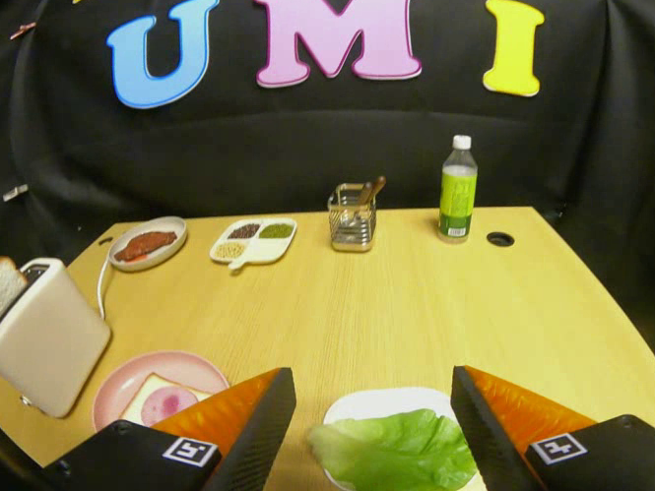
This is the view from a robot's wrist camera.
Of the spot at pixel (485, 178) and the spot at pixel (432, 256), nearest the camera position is the spot at pixel (432, 256).
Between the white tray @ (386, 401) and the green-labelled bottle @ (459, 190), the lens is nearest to the white tray.
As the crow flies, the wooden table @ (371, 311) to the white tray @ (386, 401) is 6.3 inches.
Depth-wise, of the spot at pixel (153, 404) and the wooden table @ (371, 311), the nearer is the spot at pixel (153, 404).
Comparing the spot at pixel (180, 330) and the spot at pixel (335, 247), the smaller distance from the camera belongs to the spot at pixel (180, 330).
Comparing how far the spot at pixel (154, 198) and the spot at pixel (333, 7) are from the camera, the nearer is the spot at pixel (333, 7).
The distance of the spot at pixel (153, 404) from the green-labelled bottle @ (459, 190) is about 22.1 inches.
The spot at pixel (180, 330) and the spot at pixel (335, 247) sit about 12.2 inches from each other.
